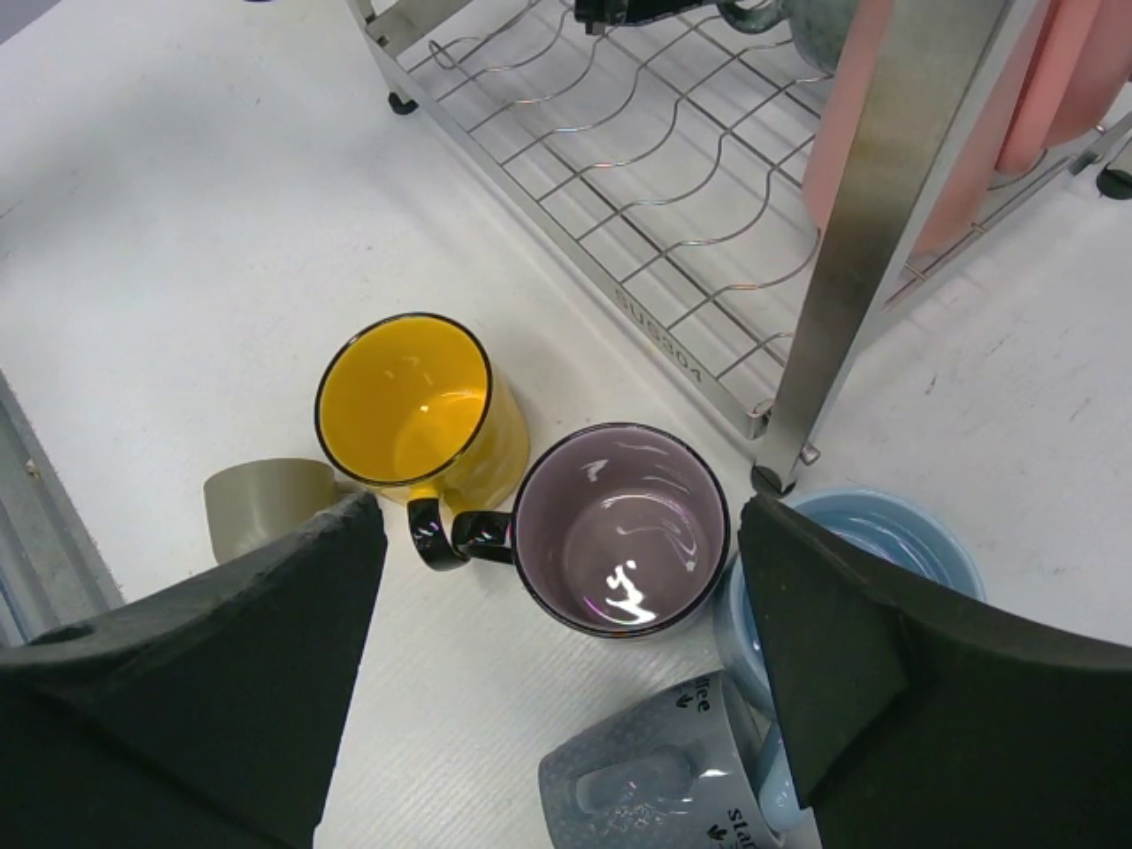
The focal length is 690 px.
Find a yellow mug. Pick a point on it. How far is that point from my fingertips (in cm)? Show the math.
Where the fingertips would meet: at (562, 511), depth ≈ 14.9 cm
Yellow mug: at (418, 416), depth ≈ 40.1 cm
Forward = object depth − fingertip depth = 40.1 − 14.9 = 25.2 cm
Right of the fingertips ≈ -8.6 cm
Down from the fingertips ≈ -2.5 cm
Straight-line distance = √(forward² + right² + down²) = √(25.2² + (-8.6)² + (-2.5)²) = 26.7 cm
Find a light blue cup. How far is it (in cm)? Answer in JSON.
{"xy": [887, 526], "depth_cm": 26.8}
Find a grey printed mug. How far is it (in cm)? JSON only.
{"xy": [662, 777], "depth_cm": 26.3}
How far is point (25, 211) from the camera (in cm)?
55.1
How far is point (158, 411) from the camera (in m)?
0.452
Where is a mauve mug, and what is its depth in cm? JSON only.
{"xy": [614, 535], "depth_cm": 35.2}
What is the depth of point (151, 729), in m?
0.067
